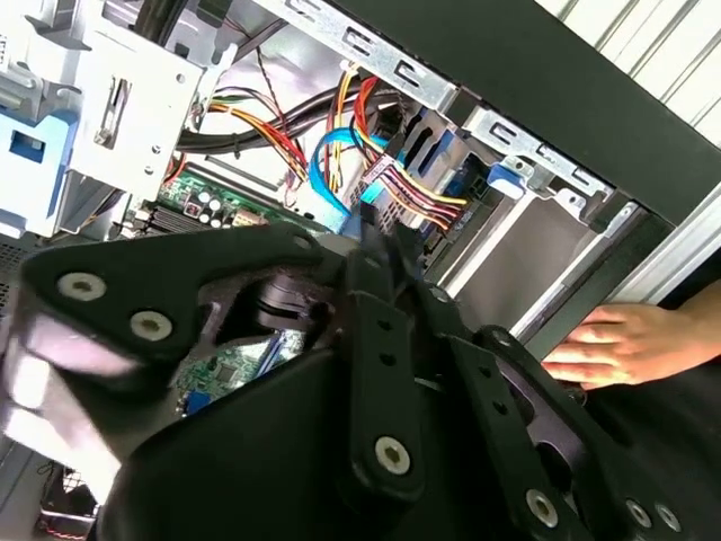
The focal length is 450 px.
distance camera to point 712,201 (millimetres) = 422
distance point 712,201 to point 318,486 (millimetres) = 506
real distance point 498,204 to point 604,290 (millimetres) = 74
point 586,355 / point 658,277 distance (millimetres) = 116
point 498,204 minus point 318,486 depth (millimetres) = 160
closer one (point 586,355, point 380,178) = point 380,178
measured depth of point 658,277 (millimetres) = 469
